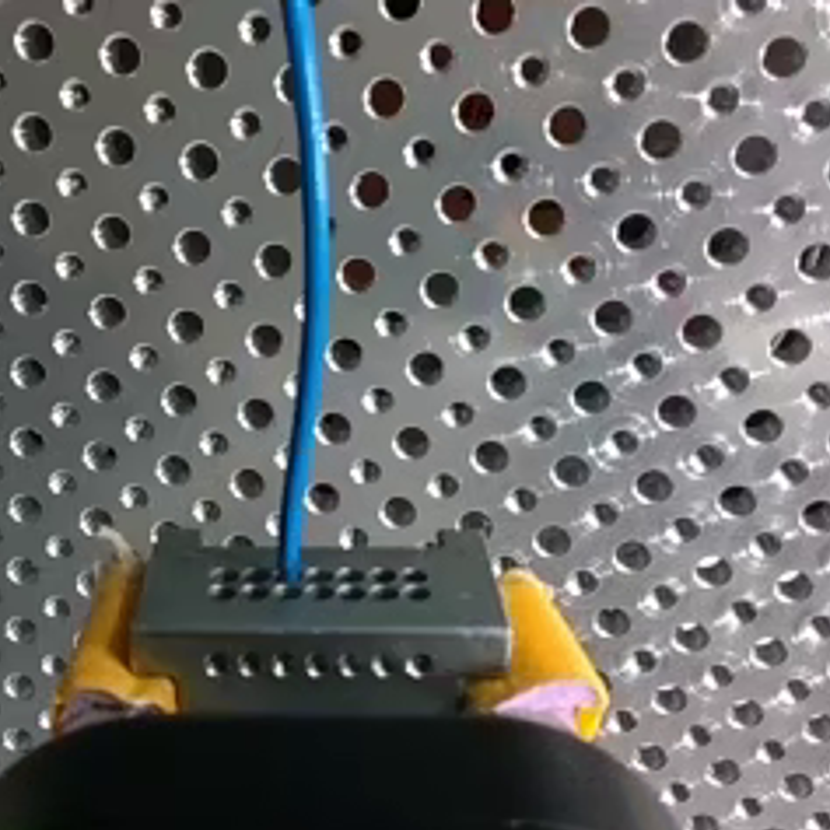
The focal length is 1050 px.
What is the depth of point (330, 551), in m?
0.126
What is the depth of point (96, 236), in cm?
25.6
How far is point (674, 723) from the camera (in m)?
0.287
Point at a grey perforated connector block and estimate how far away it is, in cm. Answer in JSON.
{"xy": [358, 639], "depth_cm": 11.5}
